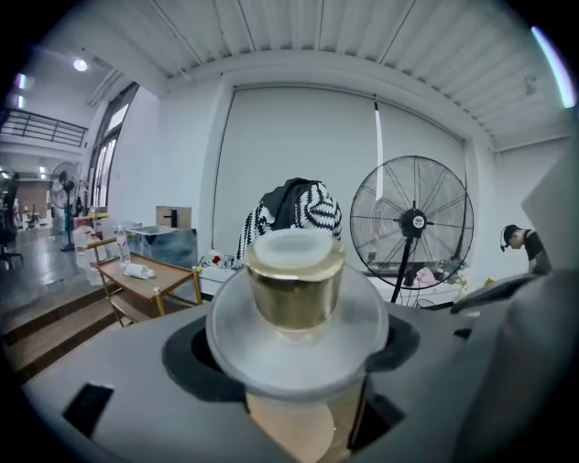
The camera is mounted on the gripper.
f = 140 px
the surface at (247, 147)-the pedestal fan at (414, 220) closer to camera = The pedestal fan at (414, 220).
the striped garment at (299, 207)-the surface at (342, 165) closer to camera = The striped garment at (299, 207).
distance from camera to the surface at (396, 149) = 1.16 meters.
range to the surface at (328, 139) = 1.21 meters.
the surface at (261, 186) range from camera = 1.31 meters.
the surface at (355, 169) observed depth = 1.22 meters.
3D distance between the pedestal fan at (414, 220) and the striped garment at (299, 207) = 0.66 meters.
